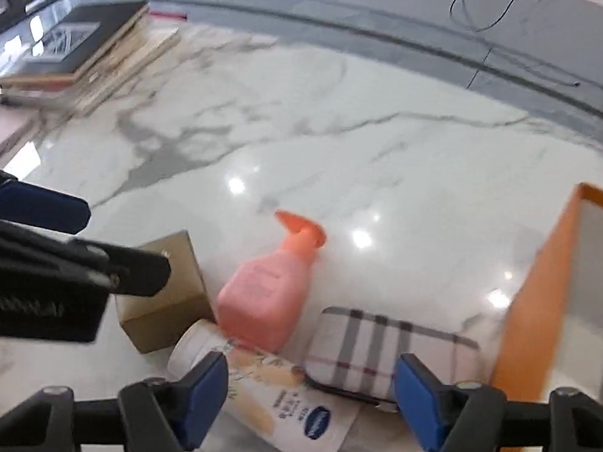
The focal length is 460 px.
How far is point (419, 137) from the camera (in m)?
0.417
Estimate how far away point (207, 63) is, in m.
0.515
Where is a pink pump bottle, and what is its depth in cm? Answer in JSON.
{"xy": [261, 302], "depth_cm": 25.6}
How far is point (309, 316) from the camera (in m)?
0.299
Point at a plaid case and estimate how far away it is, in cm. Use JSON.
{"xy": [355, 348], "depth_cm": 25.5}
